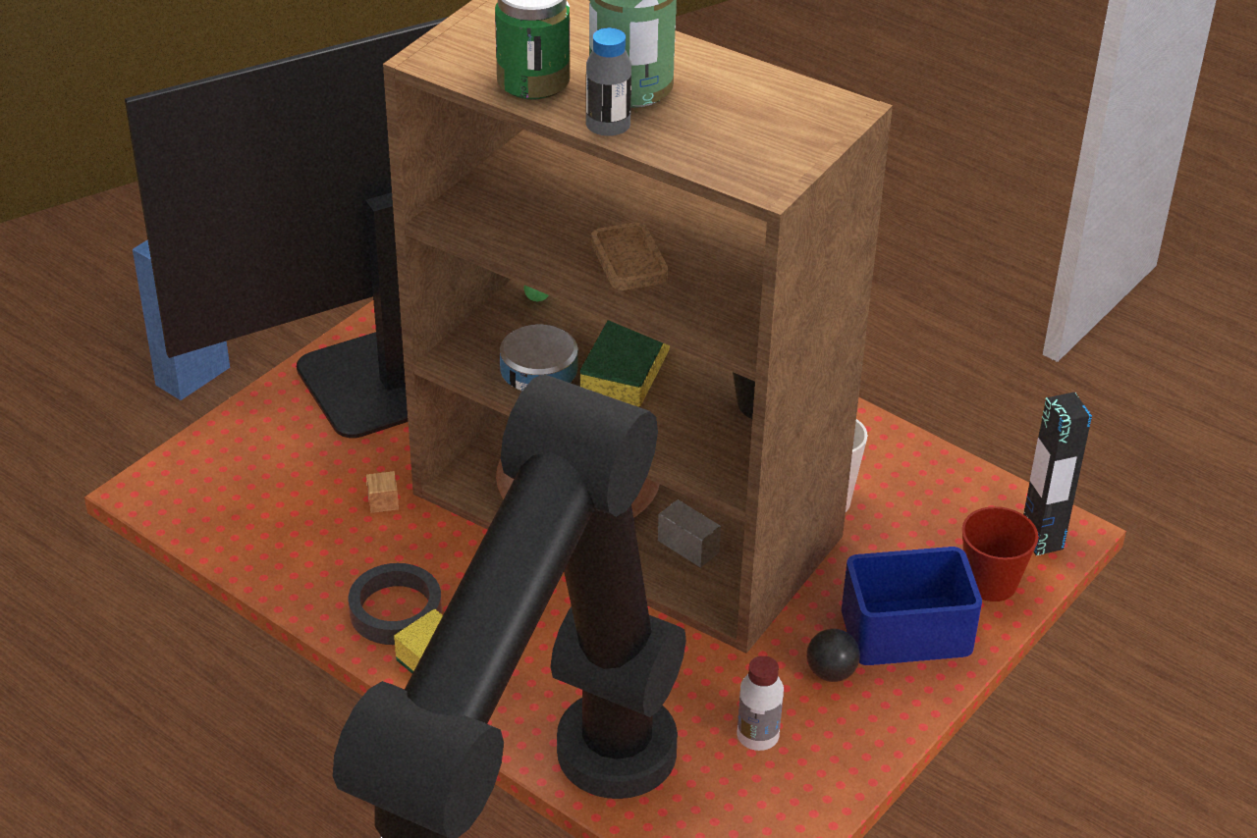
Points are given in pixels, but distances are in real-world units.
distance the spot at (642, 349) to the spot at (615, 764)	0.46 m
the spot at (178, 215) depth from viewpoint	2.33 m
depth to the bottle at (760, 705)	2.15 m
the can at (537, 355)/the spot at (698, 168) closer to camera	The spot at (698, 168)
